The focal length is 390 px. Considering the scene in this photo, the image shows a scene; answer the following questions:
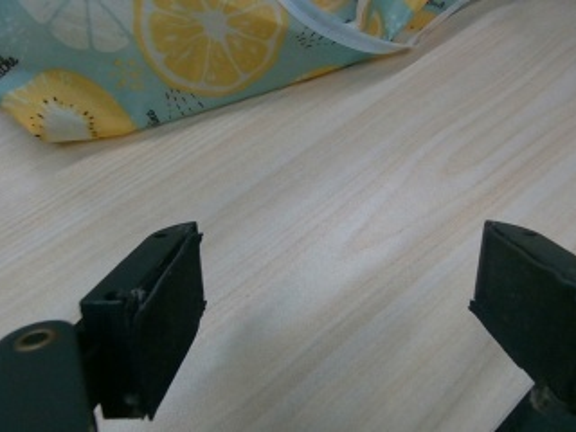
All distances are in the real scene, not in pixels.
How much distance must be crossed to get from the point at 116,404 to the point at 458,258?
11.0cm

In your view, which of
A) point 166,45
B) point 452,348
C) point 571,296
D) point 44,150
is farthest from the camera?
point 44,150

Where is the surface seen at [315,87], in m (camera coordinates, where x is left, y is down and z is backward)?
(-0.013, -0.057, -0.172)

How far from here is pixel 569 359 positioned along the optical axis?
64 millimetres

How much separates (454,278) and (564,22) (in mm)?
154

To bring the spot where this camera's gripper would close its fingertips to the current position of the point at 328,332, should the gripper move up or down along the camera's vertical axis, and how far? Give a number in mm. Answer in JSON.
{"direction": "down", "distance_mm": 29}

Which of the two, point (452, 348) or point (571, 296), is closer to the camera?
point (571, 296)

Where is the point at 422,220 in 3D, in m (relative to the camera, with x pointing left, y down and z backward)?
(-0.049, 0.002, -0.139)

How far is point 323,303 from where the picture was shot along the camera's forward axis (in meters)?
0.13

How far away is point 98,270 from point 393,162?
0.11 m

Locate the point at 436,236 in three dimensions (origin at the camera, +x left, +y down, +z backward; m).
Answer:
(-0.053, 0.007, -0.136)

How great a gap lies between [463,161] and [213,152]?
0.10m

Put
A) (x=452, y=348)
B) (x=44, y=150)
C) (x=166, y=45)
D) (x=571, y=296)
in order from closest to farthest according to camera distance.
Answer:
(x=571, y=296)
(x=452, y=348)
(x=166, y=45)
(x=44, y=150)

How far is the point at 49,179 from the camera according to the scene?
0.512 ft

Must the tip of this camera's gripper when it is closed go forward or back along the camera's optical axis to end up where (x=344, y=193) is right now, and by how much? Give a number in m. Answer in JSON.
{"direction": "forward", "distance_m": 0.033}

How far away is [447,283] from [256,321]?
2.52 inches

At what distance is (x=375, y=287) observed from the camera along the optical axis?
0.13 metres

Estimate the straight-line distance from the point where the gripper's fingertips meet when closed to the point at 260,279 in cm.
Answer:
3.4

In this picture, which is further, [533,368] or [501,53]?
[501,53]

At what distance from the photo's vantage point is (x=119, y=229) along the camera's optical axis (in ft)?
0.47

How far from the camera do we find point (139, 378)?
6.6 cm

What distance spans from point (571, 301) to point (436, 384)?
0.06m

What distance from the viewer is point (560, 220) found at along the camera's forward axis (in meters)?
0.14

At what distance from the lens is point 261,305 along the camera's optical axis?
0.419 feet

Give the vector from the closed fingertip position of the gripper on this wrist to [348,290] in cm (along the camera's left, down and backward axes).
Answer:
(-0.4, 1.7, -1.5)

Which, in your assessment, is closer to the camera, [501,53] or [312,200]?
[312,200]

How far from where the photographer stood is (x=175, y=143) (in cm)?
16.1
